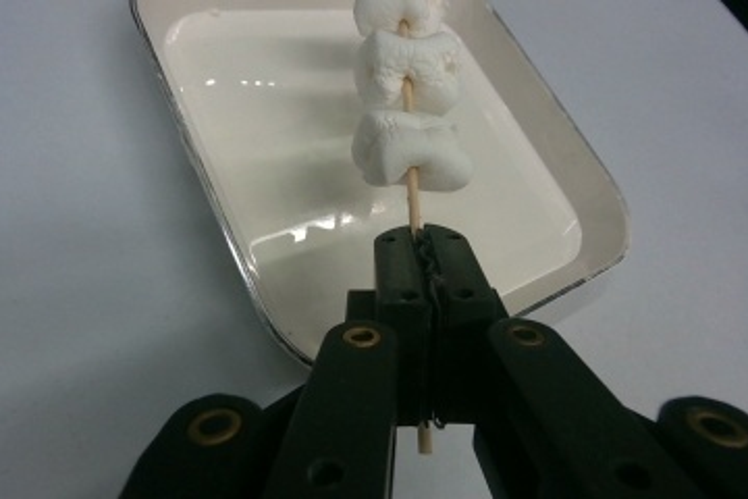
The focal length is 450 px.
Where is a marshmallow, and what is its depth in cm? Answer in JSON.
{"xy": [402, 140], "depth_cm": 10.3}
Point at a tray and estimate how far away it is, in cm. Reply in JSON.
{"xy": [252, 57], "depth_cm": 16.2}
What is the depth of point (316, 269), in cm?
13.6
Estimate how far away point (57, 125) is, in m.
0.127
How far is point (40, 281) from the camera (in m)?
0.109
